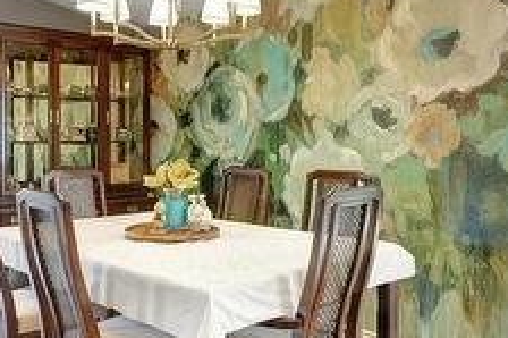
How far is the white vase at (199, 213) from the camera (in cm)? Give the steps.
Edge pixels: (200, 193), (200, 229)
Real size ≈ 16.8 cm
Size in the image = 229 − 193 = 36 px
Focal length ≈ 600 px
Distance from the camera = focal length × real size ÷ size in the image = 600 × 16.8 ÷ 36 = 280.0 cm
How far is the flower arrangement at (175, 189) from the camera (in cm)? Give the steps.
Edge pixels: (177, 157), (177, 230)
Real size ≈ 33.8 cm
Size in the image = 230 − 157 = 73 px
Distance from the camera = focal length × real size ÷ size in the image = 600 × 33.8 ÷ 73 = 277.8 cm
